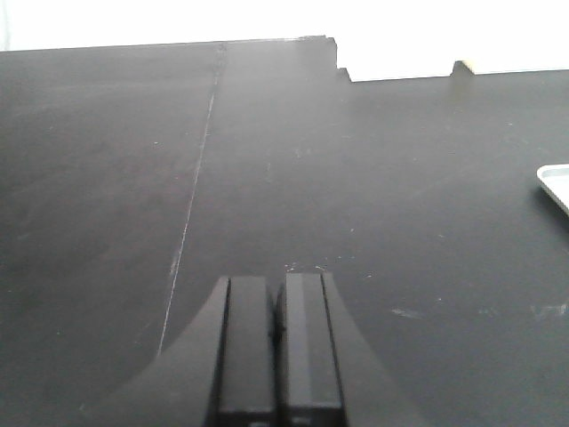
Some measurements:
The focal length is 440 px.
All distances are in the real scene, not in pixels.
> dist point 500,29 to point 438,83? Use a full sentence.
The real-world distance between point 500,29 and point 438,83 is approximately 0.096 m.
> dist point 424,292 to point 222,106? Use a full sentence.
The real-world distance between point 424,292 and point 222,106 is approximately 0.338 m.
> dist point 130,398 to point 299,36? Use a full sentence.
The real-world distance between point 130,398 and point 299,36 is approximately 0.729 m.
> How far does the camera sit from point 176,382? Use a full sentence.
The z-distance from the camera to point 176,382 is 0.075 m.
> How do point 438,83 and point 424,292 compare, which is closer to the camera? Use a full sentence.
Between point 424,292 and point 438,83, the nearer to the camera turns out to be point 424,292.
